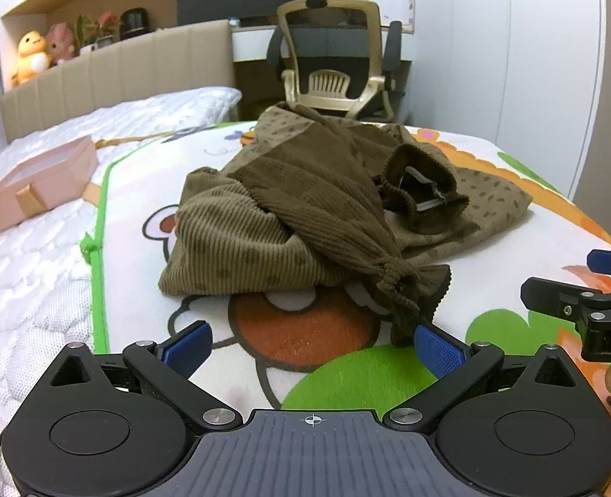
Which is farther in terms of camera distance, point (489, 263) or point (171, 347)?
point (489, 263)

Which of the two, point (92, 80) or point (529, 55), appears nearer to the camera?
point (529, 55)

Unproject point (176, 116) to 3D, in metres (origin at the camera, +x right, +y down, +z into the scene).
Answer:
(-0.374, -0.380, 0.808)

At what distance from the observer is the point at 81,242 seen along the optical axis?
0.960ft

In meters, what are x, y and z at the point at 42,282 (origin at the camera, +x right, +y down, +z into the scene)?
(-0.289, 0.038, 0.257)

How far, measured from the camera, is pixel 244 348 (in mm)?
200

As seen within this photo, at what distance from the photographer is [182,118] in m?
0.774

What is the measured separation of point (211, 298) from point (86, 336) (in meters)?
0.113

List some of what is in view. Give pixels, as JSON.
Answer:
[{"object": "brown corduroy garment", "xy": [294, 205]}, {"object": "pink box", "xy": [36, 184]}]

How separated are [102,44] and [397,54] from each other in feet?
5.118

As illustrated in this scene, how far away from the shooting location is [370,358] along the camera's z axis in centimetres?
18.7

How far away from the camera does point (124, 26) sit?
1374mm

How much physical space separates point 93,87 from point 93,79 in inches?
1.64

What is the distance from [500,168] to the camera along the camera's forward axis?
1.394 feet

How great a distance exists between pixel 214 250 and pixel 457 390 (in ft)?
0.527

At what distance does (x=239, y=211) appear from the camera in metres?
0.208

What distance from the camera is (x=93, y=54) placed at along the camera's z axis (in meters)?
1.110

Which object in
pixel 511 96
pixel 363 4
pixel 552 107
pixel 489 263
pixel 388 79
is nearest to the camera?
pixel 489 263
